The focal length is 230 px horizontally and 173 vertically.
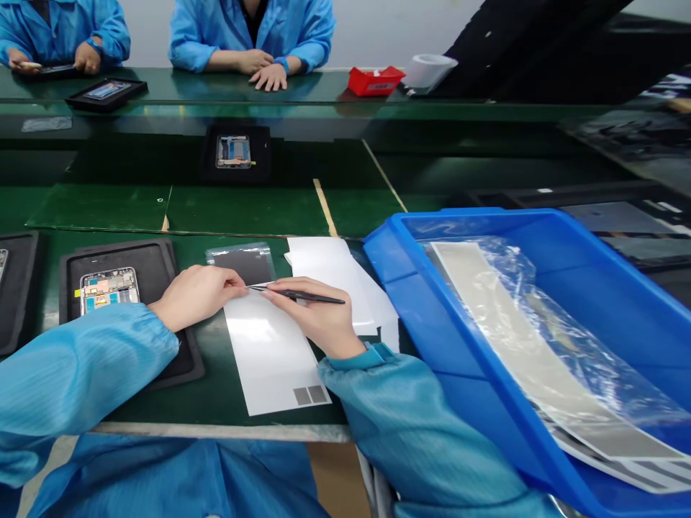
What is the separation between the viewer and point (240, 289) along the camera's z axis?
0.29 m

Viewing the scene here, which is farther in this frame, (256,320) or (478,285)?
(478,285)

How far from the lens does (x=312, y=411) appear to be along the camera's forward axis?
29.8cm

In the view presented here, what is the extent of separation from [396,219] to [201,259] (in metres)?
0.29

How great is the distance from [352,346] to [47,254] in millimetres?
483

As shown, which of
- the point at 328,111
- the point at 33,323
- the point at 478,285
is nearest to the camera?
the point at 33,323

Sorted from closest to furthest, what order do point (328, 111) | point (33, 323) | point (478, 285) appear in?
point (33, 323), point (478, 285), point (328, 111)

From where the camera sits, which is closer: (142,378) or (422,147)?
(142,378)

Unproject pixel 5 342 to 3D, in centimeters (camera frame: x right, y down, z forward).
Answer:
(-37.7, 14.6, 12.1)

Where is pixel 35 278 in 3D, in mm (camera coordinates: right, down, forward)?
(-413, 43, 167)

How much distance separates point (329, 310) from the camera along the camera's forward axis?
290 mm

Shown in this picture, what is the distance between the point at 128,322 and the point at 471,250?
53.7 cm

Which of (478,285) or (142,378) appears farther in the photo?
(478,285)

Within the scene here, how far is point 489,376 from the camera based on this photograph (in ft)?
1.05

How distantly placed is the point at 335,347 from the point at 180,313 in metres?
0.18

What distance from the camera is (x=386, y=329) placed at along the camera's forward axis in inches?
15.92

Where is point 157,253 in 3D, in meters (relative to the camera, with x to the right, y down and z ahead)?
(-0.248, -0.009, 0.261)

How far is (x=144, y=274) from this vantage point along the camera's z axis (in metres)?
0.24

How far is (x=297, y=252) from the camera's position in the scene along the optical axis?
401 mm

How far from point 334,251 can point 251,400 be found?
0.30 metres

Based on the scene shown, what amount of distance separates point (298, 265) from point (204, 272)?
0.605ft

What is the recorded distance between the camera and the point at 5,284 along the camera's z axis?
0.14 metres

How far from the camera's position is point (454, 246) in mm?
522
